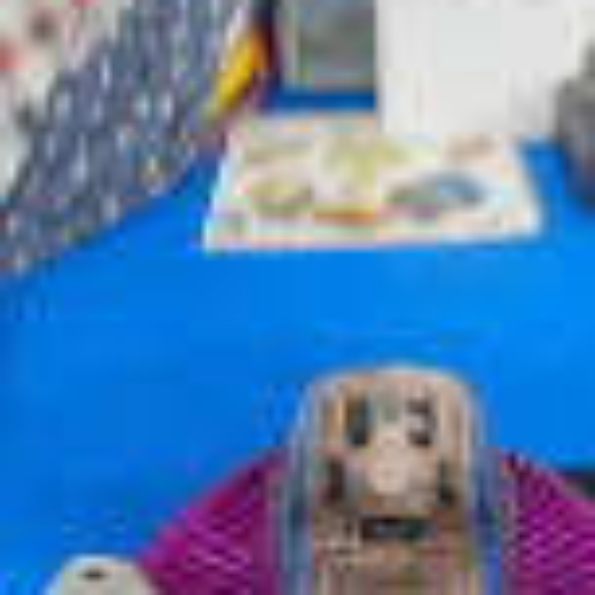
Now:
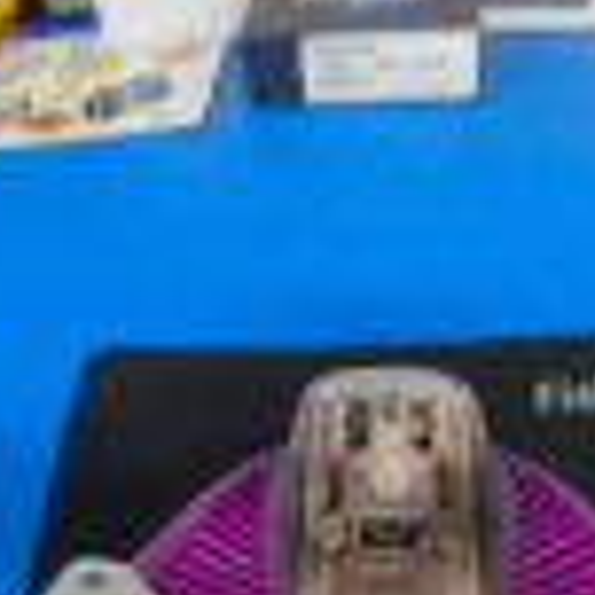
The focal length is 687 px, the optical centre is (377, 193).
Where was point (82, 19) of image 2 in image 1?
[334, 100]
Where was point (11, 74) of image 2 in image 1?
[265, 156]
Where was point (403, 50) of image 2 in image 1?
out of view
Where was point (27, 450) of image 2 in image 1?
hidden
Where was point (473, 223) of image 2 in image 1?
out of view
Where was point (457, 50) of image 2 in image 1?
out of view
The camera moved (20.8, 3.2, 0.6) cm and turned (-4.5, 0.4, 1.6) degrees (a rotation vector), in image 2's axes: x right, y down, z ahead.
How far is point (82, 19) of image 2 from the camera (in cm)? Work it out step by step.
Same point in image 1: (334, 100)
Lens distortion: too large to triangulate
Estimated depth: about 54.9 cm
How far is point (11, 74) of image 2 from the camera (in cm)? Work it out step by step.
Same point in image 1: (265, 156)
Lens distortion: too large to triangulate
Estimated depth: about 48.7 cm
